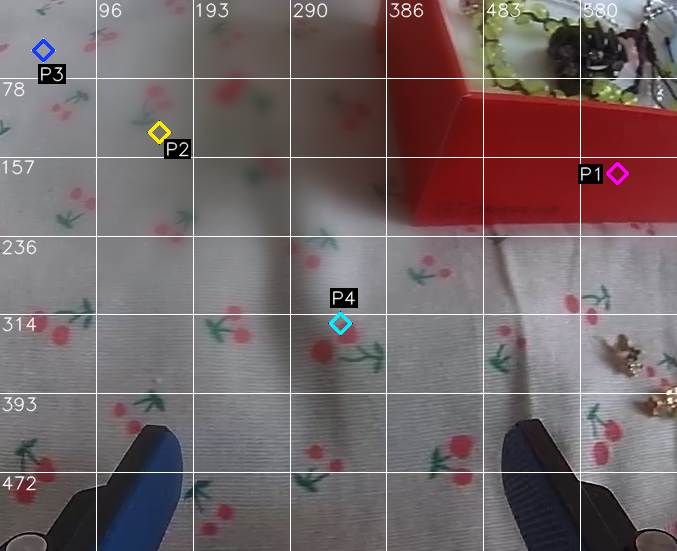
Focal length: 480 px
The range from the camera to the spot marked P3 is 19 centimeters.
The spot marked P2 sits 17 centimeters from the camera.
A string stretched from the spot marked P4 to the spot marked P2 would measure 8 centimeters.
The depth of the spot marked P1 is 15 centimeters.
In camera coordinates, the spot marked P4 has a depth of 15 centimeters.
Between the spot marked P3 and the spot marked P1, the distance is 21 centimeters.
